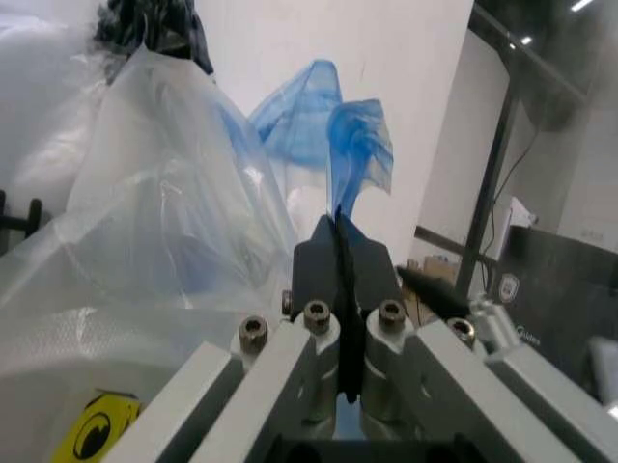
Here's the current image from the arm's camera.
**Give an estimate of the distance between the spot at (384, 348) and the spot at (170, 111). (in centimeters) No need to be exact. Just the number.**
22

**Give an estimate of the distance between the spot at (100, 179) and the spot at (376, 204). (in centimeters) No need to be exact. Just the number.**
39

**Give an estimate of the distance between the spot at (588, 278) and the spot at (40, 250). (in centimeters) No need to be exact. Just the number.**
72

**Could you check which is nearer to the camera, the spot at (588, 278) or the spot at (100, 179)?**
spot at (100, 179)

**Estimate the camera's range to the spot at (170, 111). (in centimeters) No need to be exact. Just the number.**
24

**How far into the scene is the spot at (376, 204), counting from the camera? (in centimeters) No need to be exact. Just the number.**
51

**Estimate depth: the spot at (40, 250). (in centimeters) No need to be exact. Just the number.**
20

